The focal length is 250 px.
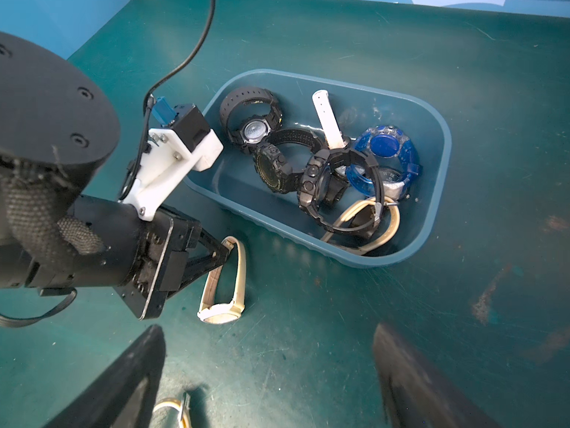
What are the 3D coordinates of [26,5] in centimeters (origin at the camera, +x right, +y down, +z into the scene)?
(-50.1, -37.6, 42.1)

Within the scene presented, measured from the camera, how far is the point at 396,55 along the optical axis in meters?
0.378

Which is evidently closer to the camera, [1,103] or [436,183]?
[1,103]

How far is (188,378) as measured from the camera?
23.2 cm

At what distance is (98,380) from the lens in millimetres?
65

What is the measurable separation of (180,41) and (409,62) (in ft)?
1.380

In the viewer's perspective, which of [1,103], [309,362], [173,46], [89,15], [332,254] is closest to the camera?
[1,103]

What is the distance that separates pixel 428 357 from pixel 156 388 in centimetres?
21.9

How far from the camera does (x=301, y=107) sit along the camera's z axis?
1.005ft

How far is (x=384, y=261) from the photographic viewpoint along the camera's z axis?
193 mm

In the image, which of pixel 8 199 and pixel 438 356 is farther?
pixel 438 356

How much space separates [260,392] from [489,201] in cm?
28.1

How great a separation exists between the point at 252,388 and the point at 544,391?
0.223m

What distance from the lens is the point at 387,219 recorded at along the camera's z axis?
262 millimetres

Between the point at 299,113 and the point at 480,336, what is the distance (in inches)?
10.69

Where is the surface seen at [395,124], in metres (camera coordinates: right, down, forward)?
(0.114, -0.087, 0.269)

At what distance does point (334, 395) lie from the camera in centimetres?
21.9

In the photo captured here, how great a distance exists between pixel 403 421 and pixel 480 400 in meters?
0.181

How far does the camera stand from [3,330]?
268 mm

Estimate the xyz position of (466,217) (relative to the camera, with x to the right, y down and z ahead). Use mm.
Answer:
(180, 2, 269)

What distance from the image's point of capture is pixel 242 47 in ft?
1.429

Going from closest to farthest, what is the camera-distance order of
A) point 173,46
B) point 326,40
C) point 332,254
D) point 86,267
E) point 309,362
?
point 86,267 → point 332,254 → point 309,362 → point 326,40 → point 173,46

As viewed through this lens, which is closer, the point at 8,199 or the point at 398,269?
the point at 8,199
